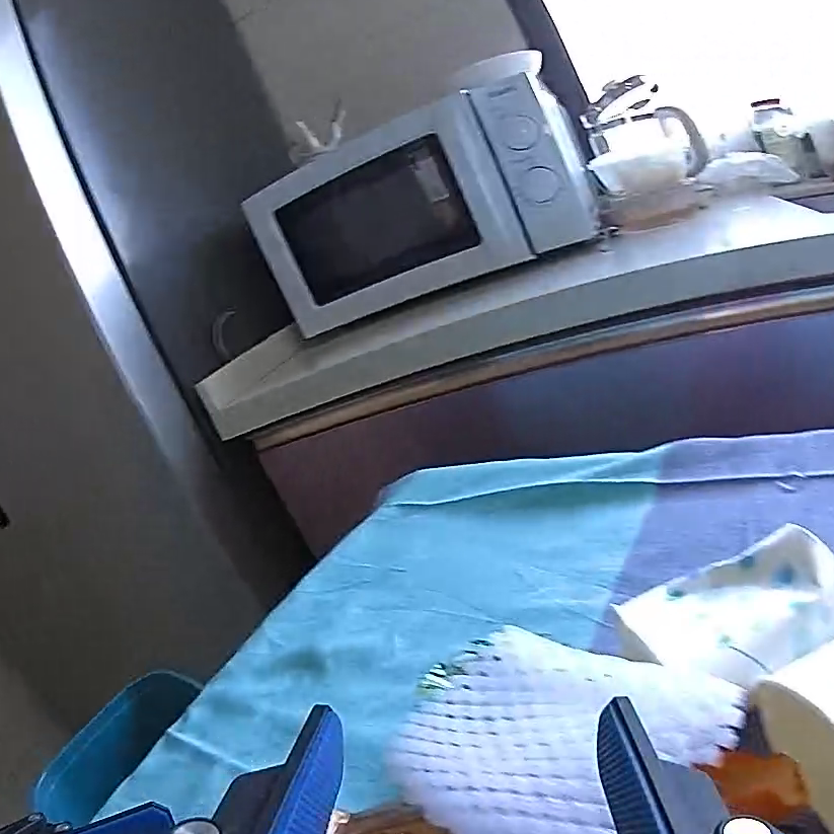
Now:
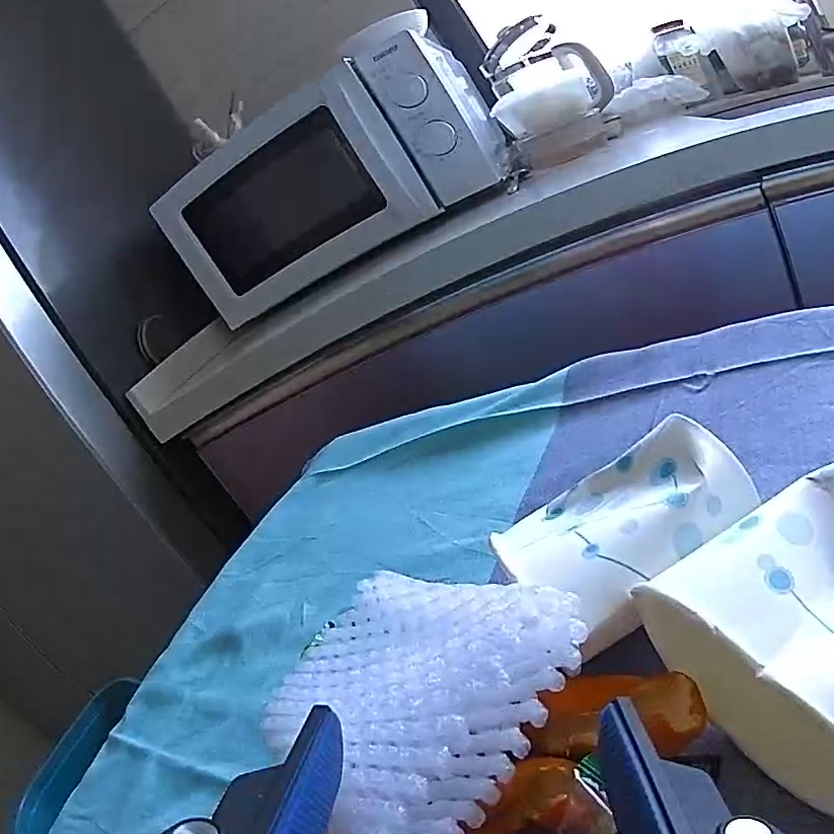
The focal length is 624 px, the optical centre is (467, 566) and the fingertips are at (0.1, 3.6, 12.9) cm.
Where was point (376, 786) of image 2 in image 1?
[528, 831]
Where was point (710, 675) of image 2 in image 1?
[819, 761]
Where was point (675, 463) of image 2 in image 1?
[794, 571]
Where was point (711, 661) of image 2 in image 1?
[824, 751]
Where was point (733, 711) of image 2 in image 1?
[833, 794]
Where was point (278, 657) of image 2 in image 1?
[370, 685]
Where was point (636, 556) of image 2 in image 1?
[763, 652]
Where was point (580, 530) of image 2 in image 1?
[710, 620]
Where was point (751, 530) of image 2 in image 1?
out of view
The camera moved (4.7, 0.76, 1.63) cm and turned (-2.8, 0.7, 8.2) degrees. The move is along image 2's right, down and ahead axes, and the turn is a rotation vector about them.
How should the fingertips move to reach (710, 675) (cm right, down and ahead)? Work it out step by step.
Same point in image 1: (819, 761)
Lens distortion: too large to triangulate
Depth ≈ 14.0 cm
Right of the camera ≈ 5.8 cm
Down from the camera ≈ 2.6 cm
From the fingertips = (right, down, depth) - fingertips = (5.8, 2.6, 14.0) - (0.1, 3.6, 12.9) = (5.7, -1.0, 1.1) cm
Between the fingers? no
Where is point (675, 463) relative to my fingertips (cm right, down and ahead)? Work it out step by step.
Same point in image 1: (794, 571)
Lens distortion: too large to triangulate
Depth ≈ 18.0 cm
Right of the camera ≈ 6.3 cm
Down from the camera ≈ -3.1 cm
From the fingertips = (right, down, depth) - fingertips = (6.3, -3.1, 18.0) - (0.1, 3.6, 12.9) = (6.2, -6.7, 5.1) cm
Between the fingers? no
